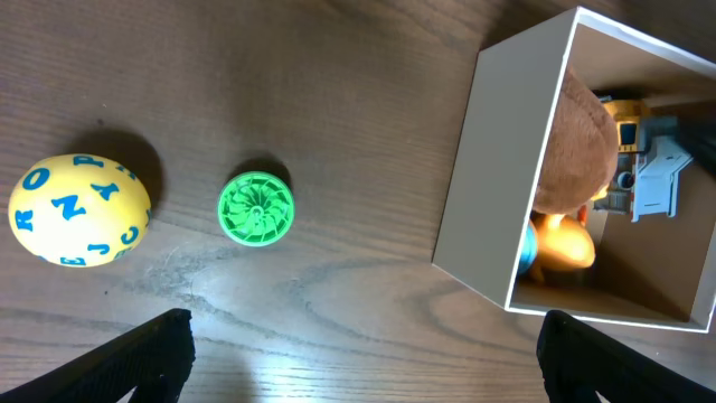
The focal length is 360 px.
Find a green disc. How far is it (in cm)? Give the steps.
Location: (254, 208)
Opposite edges: (217, 209), (293, 209)
Size in the image = 293 - 217 = 76 px
Real size ≈ 5.0 cm
Depth = focal length * real size / size in the image = 360 * 5.0 / 76 = 23.7 cm
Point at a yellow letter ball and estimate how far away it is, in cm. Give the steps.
Location: (78, 208)
Opposite edges: (79, 155), (79, 265)
Size in the image = 265 - 155 = 110 px
Real size ≈ 6.1 cm
Depth = focal length * real size / size in the image = 360 * 6.1 / 110 = 20.0 cm
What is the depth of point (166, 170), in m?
0.252
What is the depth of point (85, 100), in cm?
23.5
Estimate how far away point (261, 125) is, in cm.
26.6
